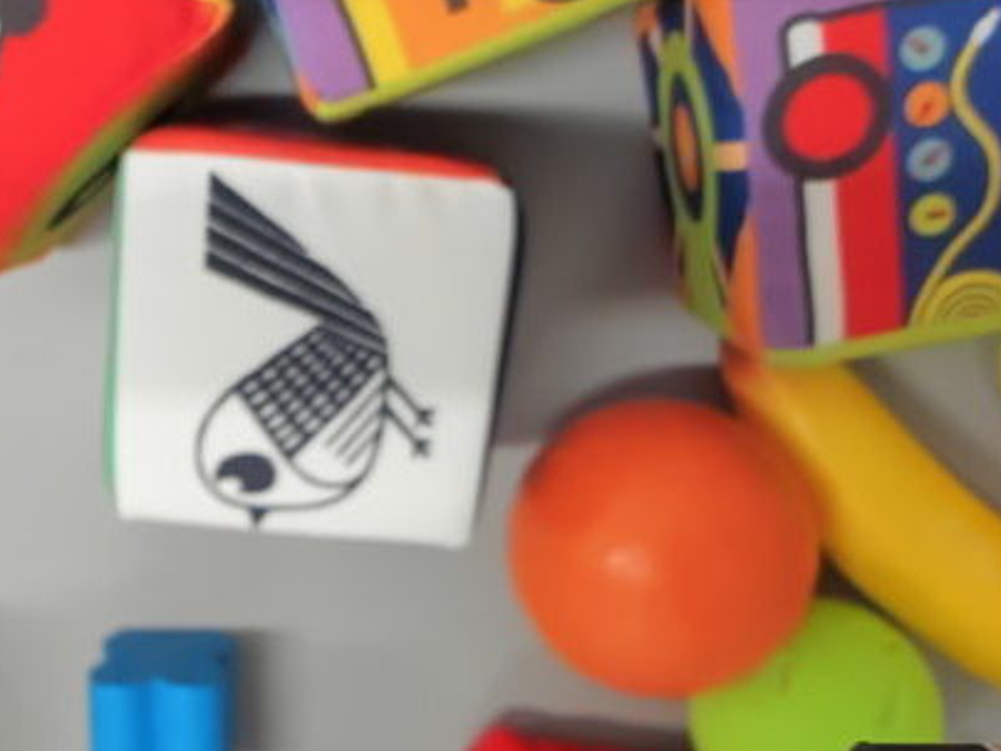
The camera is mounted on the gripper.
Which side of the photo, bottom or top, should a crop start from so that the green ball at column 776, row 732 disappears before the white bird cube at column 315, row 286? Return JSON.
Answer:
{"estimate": "bottom"}
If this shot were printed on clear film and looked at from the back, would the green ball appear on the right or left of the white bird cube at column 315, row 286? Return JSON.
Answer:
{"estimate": "left"}
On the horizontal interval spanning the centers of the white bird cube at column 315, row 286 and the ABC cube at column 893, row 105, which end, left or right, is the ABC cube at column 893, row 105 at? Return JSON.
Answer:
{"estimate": "right"}
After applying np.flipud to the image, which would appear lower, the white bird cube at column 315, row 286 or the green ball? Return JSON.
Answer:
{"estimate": "the white bird cube"}
